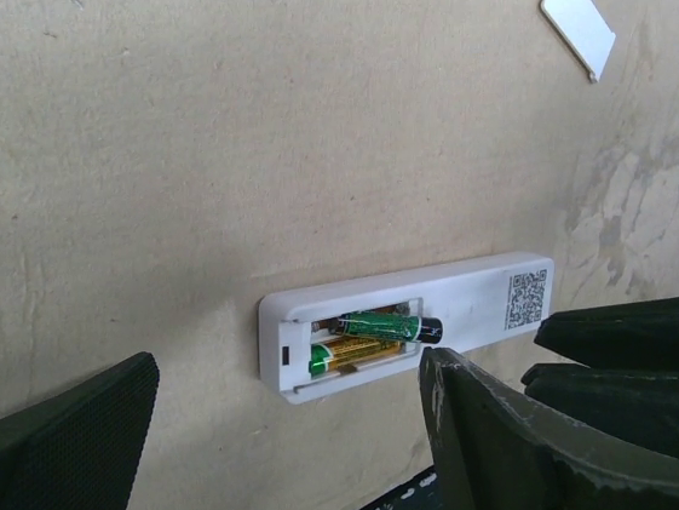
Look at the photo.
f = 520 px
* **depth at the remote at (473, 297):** 21.9 cm
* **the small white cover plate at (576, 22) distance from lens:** 25.6 cm
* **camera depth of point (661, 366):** 16.8 cm
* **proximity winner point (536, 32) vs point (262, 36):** point (262, 36)
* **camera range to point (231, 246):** 17.2 cm
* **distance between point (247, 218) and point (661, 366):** 14.2 cm
